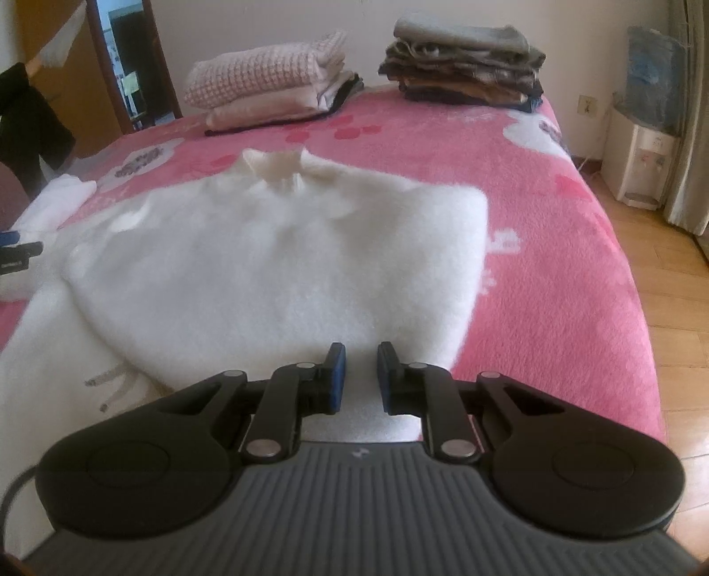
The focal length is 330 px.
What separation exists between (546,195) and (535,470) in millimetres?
279

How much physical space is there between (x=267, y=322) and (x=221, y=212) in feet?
0.598

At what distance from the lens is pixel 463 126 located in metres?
0.405

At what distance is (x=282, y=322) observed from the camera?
0.179 meters

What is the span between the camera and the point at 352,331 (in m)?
0.160

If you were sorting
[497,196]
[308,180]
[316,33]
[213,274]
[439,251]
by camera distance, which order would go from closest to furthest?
[439,251] < [213,274] < [497,196] < [308,180] < [316,33]

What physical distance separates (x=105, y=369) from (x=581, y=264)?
0.360 m

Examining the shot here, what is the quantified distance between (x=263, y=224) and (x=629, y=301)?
0.292 m

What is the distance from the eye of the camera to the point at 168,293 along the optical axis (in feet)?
0.708

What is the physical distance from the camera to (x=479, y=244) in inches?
7.42

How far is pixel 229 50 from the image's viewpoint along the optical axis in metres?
1.370

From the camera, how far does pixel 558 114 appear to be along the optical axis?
3.730 ft

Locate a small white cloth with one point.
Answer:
(62,200)

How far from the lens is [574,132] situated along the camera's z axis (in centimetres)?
116.1

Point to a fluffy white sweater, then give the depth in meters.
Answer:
(284, 275), 0.207 meters

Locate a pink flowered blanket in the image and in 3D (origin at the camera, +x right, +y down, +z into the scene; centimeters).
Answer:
(554, 284), at (12.8, 0.6, 19.0)

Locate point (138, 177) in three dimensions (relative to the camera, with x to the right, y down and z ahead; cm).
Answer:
(-41.1, -18.2, 50.4)

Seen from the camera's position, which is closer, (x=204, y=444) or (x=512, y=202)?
(x=204, y=444)

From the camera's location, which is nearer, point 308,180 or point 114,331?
point 114,331

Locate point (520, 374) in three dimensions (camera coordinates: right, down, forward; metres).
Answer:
(0.084, 0.052, 0.153)
